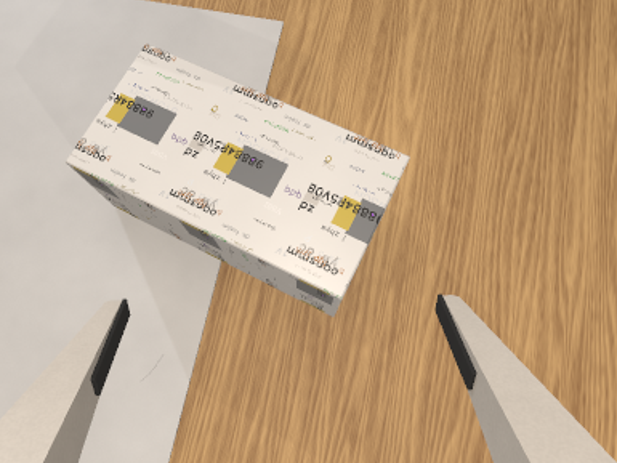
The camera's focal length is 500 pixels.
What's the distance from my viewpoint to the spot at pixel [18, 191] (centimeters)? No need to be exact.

Approx. 33 cm

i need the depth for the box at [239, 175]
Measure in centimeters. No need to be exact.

Approx. 25 cm

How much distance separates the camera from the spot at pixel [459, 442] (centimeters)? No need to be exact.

Approx. 29 cm

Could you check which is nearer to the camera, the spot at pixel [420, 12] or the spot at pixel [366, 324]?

The spot at pixel [366, 324]

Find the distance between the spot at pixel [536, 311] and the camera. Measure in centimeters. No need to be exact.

Approx. 31 cm

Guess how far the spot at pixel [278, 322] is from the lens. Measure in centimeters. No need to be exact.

Approx. 30 cm

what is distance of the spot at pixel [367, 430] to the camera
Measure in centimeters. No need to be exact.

Approx. 29 cm

